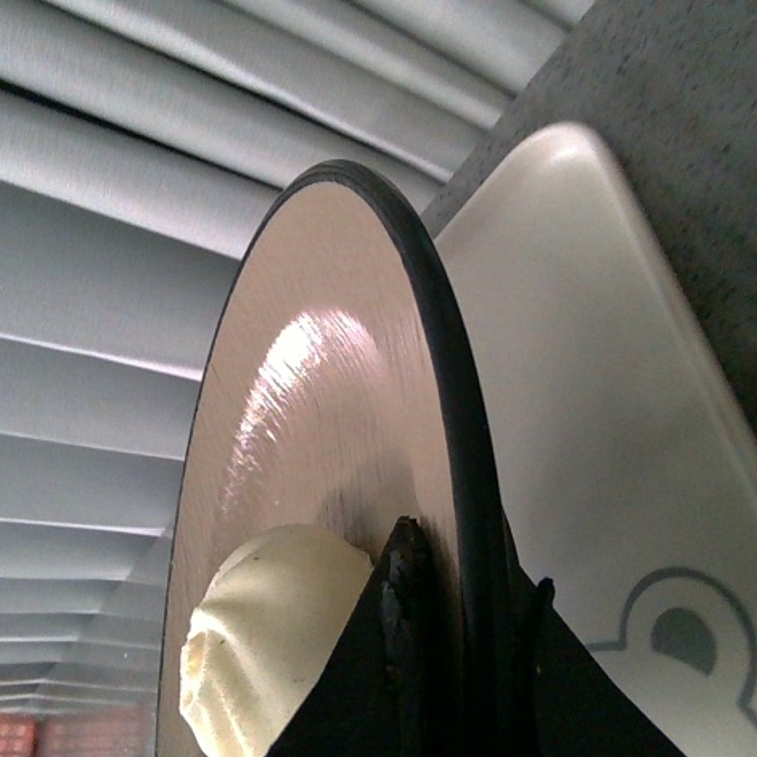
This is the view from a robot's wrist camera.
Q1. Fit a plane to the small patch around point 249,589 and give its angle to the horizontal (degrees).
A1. 37°

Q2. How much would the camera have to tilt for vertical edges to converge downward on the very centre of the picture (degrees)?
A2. 61°

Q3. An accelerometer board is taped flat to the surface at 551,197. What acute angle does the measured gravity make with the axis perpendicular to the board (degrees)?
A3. 13°

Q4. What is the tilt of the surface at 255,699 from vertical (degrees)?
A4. 62°

